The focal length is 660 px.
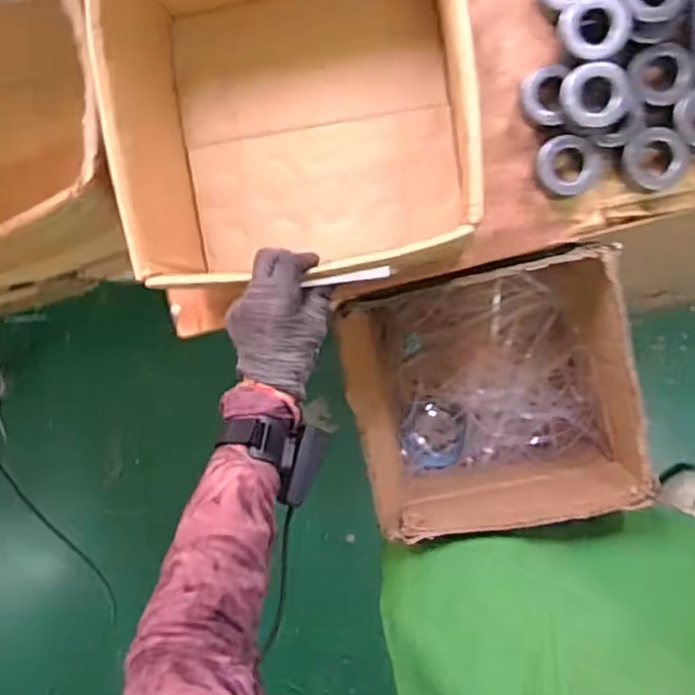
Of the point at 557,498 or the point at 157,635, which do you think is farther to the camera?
the point at 557,498

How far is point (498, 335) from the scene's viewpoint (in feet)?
3.122

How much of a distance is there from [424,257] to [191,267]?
0.864 ft

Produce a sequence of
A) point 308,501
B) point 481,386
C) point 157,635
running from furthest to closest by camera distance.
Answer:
1. point 308,501
2. point 481,386
3. point 157,635

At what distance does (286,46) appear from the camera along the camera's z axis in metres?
0.747

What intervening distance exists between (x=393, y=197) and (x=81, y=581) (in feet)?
4.856

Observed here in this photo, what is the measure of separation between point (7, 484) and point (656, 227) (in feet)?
5.269

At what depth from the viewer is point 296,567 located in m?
1.449

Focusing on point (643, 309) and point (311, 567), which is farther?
point (311, 567)

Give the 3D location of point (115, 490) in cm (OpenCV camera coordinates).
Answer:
(-58.0, 35.9, 164.4)

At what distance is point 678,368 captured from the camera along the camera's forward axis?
130.1 cm

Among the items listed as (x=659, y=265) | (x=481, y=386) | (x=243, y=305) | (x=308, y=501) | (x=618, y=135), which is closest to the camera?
(x=243, y=305)

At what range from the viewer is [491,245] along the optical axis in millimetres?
727

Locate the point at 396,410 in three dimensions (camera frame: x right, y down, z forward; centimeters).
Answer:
(7.3, 9.4, 98.2)

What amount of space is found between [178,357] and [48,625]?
31.38 inches

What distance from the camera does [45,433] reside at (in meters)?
1.587

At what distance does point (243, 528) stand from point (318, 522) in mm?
991

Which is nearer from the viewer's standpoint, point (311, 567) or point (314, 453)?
point (314, 453)

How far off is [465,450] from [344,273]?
50.0cm

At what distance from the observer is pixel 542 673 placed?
21.48 inches

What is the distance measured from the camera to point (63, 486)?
64.99 inches

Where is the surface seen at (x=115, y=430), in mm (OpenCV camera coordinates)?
(-562, 201, 1592)

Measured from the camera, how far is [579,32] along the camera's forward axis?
2.062 ft
